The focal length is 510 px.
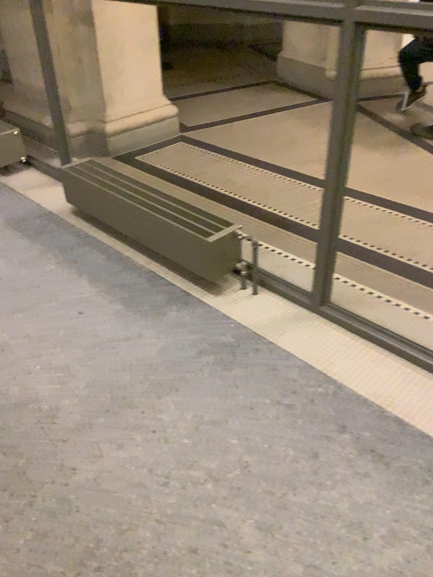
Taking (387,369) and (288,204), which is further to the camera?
(288,204)

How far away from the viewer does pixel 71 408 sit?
5.84ft

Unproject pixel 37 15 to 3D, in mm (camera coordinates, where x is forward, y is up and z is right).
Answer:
(2783, 1491, -976)

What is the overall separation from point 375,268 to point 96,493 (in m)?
1.62

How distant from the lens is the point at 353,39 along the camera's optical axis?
1607 mm

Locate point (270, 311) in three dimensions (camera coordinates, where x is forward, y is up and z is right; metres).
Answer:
(2.21, -0.10, 0.23)

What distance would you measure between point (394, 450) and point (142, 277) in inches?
53.0

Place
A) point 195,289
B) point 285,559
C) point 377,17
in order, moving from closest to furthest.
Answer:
1. point 285,559
2. point 377,17
3. point 195,289

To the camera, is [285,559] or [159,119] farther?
[159,119]

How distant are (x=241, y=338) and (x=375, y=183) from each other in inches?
70.0

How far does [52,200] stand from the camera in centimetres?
317

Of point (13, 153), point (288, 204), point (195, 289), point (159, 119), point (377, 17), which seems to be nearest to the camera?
point (377, 17)

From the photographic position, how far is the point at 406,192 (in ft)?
10.5

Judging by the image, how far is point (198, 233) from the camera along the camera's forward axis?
2223 millimetres

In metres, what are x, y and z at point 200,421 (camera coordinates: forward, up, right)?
(1.73, -0.44, -0.05)

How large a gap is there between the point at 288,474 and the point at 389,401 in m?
0.48

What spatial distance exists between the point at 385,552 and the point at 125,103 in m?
3.41

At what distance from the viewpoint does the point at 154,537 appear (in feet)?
4.59

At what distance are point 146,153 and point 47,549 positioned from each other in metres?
2.95

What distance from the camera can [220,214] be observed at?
305 centimetres

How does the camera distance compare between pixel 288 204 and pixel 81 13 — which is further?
pixel 81 13

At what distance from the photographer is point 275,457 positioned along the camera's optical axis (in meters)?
1.61

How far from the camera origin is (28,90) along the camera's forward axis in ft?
14.0
